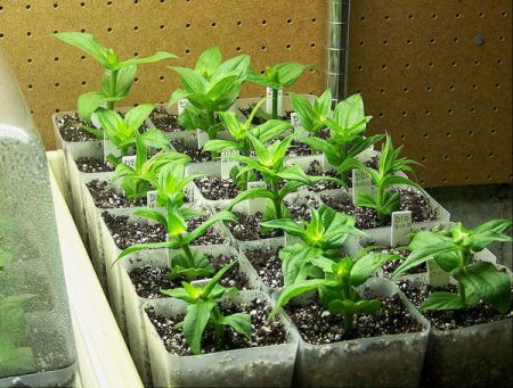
- Depth check: which is nearer the camera, the zinnia seedling at [112, 72] or the green leaf at [296, 291]?
= green leaf
- camera to the white plant tag at [360, 184] longer than camera to the gray plastic pot at [221, 362]?
= Yes.
- Tell me which of the spot at [475, 30] and the young plant at [340, 286] sits nearer to the lens.
= young plant at [340, 286]
